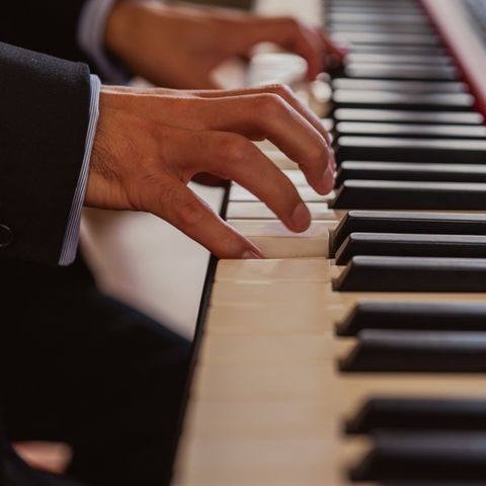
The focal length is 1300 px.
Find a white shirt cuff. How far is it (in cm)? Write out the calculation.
Position in the image: (81, 182)
Endpoints: (67, 263), (97, 79)
Apparent size = √((97 − 67)² + (263 − 79)²) = 186 px
Actual size ≈ 8.1 cm
Distance from the camera = focal length × actual size ÷ apparent size = 1300 × 8.1 ÷ 186 = 56.6 cm
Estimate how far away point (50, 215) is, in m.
0.560
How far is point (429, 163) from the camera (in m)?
0.652
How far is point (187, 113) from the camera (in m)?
0.575
